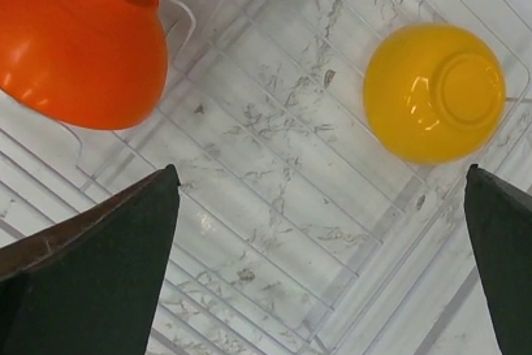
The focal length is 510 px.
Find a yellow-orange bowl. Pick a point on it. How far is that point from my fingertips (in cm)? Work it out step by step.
Where the fingertips would meet: pixel (320, 184), depth ≈ 14.9 cm
Yellow-orange bowl: pixel (435, 82), depth ≈ 34.1 cm
Ahead = object depth − fingertip depth = 34.1 − 14.9 = 19.2 cm
Right of the fingertips ≈ 7.4 cm
Down from the fingertips ≈ -4.1 cm
Distance = √(ahead² + right² + down²) = √(19.2² + 7.4² + (-4.1)²) = 21.0 cm
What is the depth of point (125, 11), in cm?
25.1
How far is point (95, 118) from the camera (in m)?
0.249
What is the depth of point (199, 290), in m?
0.370
